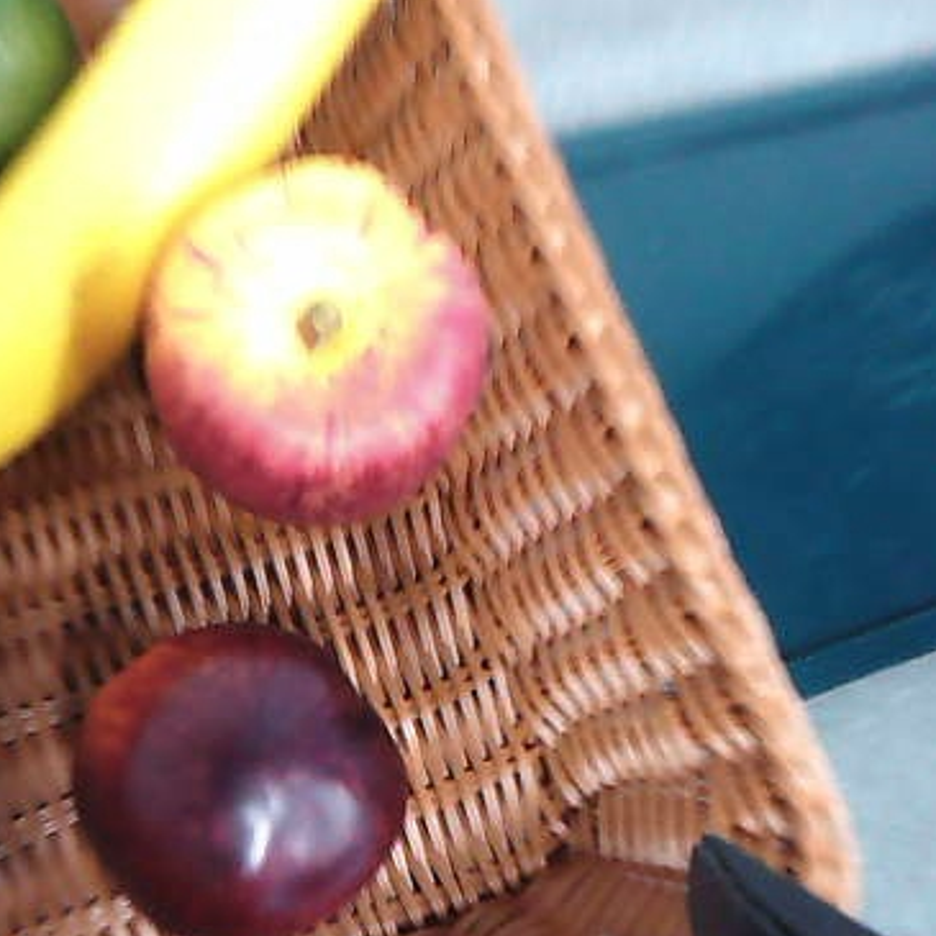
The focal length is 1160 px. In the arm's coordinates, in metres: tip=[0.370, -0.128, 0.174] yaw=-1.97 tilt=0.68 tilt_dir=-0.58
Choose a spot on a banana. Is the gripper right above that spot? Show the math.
Banana: at (47, 250)
Where the gripper would land: (274, 909)
Gap right in the picture ≈ -0.046 m
Gap up in the picture ≈ 0.127 m
Picture right, in the arm's axes = (cos(yaw), sin(yaw)) = (cos(-1.97), sin(-1.97)) = (-0.389, -0.921)
Picture up, in the arm's axes = (-sin(yaw), cos(yaw)) = (0.921, -0.389)
Move = gap right × picture right + gap up × picture up = -0.046 × (-0.389, -0.921) + 0.127 × (0.921, -0.389) = (0.135, -0.007) m
Goal = tip + move = (0.370, -0.128) + (0.135, -0.007) = (0.505, -0.135) m
Length of the move = √(0.135² + (-0.007)²) = 0.135 m
Lined up (within 0.02 m)? 0.135 ≥ 0.02, so no
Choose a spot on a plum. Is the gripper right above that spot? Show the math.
Plum: at (242, 783)
Where the gripper would land: (274, 909)
Gap right in the picture ≈ -0.005 m
Gap up in the picture ≈ 0.021 m
Picture right, in the arm's axes = (cos(yaw), sin(yaw)) = (cos(-1.97), sin(-1.97)) = (-0.389, -0.921)
Picture up, in the arm's axes = (-sin(yaw), cos(yaw)) = (0.921, -0.389)
Move = gap right × picture right + gap up × picture up = -0.005 × (-0.389, -0.921) + 0.021 × (0.921, -0.389) = (0.021, -0.004) m
Goal = tip + move = (0.370, -0.128) + (0.021, -0.004) = (0.391, -0.132) m
Length of the move = √(0.021² + (-0.004)²) = 0.021 m
Lined up (within 0.02 m)? 0.021 ≥ 0.02, so no
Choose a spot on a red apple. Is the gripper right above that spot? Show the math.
Red apple: at (316, 339)
Where the gripper would land: (274, 909)
Gap right in the picture ≈ 0.006 m
Gap up in the picture ≈ 0.104 m
Picture right, in the arm's axes = (cos(yaw), sin(yaw)) = (cos(-1.97), sin(-1.97)) = (-0.389, -0.921)
Picture up, in the arm's axes = (-sin(yaw), cos(yaw)) = (0.921, -0.389)
Move = gap right × picture right + gap up × picture up = 0.006 × (-0.389, -0.921) + 0.104 × (0.921, -0.389) = (0.093, -0.046) m
Goal = tip + move = (0.370, -0.128) + (0.093, -0.046) = (0.463, -0.174) m
Length of the move = √(0.093² + (-0.046)²) = 0.104 m
Lined up (within 0.02 m)? 0.104 ≥ 0.02, so no
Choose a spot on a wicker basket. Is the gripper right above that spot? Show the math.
Wicker basket: at (624, 570)
Where the gripper would land: (274, 909)
Gap right in the picture ≈ 0.075 m
Gap up in the picture ≈ 0.070 m
Picture right, in the arm's axes = (cos(yaw), sin(yaw)) = (cos(-1.97), sin(-1.97)) = (-0.389, -0.921)
Picture up, in the arm's axes = (-sin(yaw), cos(yaw)) = (0.921, -0.389)
Move = gap right × picture right + gap up × picture up = 0.075 × (-0.389, -0.921) + 0.070 × (0.921, -0.389) = (0.035, -0.096) m
Goal = tip + move = (0.370, -0.128) + (0.035, -0.096) = (0.405, -0.224) m
Length of the move = √(0.035² + (-0.096)²) = 0.102 m
Lined up (within 0.02 m)? 0.102 ≥ 0.02, so no
